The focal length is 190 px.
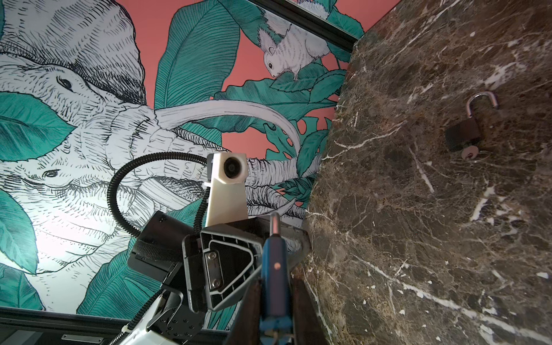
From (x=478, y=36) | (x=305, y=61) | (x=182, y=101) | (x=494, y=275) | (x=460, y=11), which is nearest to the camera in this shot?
(x=494, y=275)

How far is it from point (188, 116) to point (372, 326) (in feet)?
2.032

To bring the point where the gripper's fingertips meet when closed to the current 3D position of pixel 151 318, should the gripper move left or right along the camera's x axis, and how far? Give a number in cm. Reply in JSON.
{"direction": "left", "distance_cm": 16.8}

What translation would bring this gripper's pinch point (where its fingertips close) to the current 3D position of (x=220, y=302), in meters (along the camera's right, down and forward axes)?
(-0.043, 0.044, 0.065)

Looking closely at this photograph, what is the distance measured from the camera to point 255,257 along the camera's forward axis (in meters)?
0.137

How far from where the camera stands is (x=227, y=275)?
6.62 inches

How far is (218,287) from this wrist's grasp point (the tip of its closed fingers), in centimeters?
9.1

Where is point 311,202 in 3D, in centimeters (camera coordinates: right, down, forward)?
(11.7, 6.9, 60.2)

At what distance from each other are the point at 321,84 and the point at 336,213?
41.7cm

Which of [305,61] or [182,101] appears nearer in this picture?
[182,101]

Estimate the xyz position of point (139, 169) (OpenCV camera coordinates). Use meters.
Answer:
(-0.388, -0.026, 0.559)

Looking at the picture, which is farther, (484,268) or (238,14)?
(238,14)

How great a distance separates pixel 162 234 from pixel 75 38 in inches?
23.83

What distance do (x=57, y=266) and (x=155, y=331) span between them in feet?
1.800

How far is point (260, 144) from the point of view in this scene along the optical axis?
2.057ft

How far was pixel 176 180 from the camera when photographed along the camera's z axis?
583mm

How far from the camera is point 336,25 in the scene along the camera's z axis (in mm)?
601

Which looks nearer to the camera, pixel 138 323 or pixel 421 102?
pixel 138 323

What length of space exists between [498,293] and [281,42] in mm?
686

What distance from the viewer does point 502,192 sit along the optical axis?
198 mm

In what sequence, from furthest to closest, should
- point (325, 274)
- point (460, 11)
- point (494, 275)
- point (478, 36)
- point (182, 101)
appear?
point (182, 101)
point (325, 274)
point (460, 11)
point (478, 36)
point (494, 275)

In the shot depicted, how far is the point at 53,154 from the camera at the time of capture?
0.510 m

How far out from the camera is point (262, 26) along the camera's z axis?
1.950 feet

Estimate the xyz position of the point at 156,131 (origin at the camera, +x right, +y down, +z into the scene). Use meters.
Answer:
(-0.337, -0.128, 0.556)

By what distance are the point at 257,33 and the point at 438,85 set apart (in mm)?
509

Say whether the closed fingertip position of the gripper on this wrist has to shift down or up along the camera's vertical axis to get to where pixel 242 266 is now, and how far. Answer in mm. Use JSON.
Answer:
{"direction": "down", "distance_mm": 25}

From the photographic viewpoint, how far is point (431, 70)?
314mm
